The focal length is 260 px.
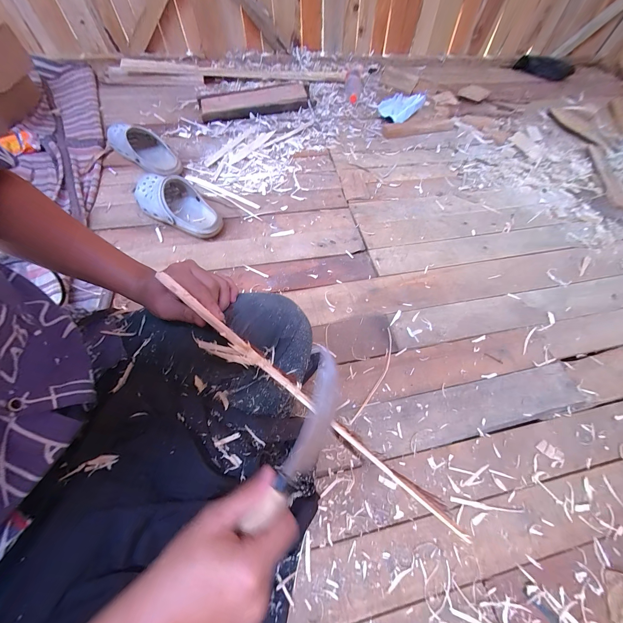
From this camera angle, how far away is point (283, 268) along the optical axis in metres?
0.662

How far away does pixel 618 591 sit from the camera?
0.380 m

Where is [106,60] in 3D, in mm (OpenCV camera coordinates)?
(-781, -957, 1006)

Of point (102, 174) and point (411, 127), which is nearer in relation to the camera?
point (102, 174)

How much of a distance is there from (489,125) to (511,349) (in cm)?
93.9

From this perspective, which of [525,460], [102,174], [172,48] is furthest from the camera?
[172,48]

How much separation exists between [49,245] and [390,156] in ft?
3.185

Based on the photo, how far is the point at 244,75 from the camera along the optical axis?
110.3 centimetres

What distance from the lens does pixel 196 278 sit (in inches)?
12.34

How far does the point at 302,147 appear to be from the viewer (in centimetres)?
90.8

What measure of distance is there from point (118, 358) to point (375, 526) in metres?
0.452

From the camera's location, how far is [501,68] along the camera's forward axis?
135.2 centimetres

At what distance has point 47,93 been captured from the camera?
36.66 inches

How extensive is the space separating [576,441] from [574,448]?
0.014 metres

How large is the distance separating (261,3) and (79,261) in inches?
54.13

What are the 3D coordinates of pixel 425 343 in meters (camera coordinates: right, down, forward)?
(0.251, 0.070, 0.582)

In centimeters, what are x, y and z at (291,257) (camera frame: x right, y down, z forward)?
(-5.0, -13.7, 67.7)

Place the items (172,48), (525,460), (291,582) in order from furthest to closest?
1. (172,48)
2. (525,460)
3. (291,582)

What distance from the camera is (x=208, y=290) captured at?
0.310m

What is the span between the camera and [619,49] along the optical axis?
1313 millimetres

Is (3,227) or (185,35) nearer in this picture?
(3,227)

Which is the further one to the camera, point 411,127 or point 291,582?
point 411,127

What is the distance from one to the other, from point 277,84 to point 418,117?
0.571m
